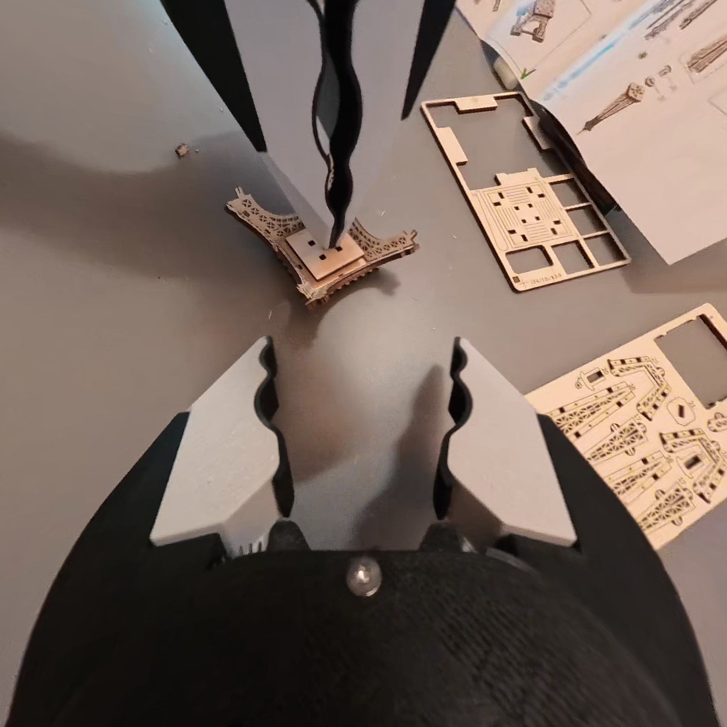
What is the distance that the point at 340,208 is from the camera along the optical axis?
14.3cm

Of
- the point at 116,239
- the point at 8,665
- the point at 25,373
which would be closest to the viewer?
the point at 8,665

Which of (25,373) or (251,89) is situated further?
(25,373)

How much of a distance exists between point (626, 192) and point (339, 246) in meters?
0.187

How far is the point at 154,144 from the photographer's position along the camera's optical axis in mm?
192

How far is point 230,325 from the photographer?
162 millimetres

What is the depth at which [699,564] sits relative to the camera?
0.150m

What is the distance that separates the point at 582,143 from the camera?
0.207 metres

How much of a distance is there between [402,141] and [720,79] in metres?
0.181

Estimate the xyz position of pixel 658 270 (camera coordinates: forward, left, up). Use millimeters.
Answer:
(206, -199, 63)

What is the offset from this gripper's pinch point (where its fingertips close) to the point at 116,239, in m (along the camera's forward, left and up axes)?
(0.017, 0.137, 0.054)

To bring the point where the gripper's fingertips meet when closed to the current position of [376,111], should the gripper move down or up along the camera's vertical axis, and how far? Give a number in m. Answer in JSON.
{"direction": "up", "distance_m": 0.080}

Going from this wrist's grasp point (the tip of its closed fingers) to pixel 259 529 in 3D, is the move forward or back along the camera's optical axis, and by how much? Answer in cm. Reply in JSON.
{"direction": "back", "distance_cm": 8.3}

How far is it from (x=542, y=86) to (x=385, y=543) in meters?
0.332

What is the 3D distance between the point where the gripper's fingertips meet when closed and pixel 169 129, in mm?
190

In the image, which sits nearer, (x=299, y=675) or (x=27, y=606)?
(x=299, y=675)

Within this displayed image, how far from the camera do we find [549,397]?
16.7 centimetres

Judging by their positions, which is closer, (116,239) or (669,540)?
(669,540)

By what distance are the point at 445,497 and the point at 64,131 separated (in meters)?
0.291

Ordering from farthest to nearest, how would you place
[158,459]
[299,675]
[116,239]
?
[116,239] > [158,459] > [299,675]

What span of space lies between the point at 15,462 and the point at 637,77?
1.299ft

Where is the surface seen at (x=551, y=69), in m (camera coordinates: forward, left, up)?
(0.229, -0.141, 0.221)

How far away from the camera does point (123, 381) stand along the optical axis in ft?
0.482

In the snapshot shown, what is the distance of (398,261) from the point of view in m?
0.186

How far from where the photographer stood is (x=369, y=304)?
175mm

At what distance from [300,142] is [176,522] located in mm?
122

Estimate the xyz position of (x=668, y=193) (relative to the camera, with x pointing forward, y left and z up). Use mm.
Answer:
(183, -183, 102)
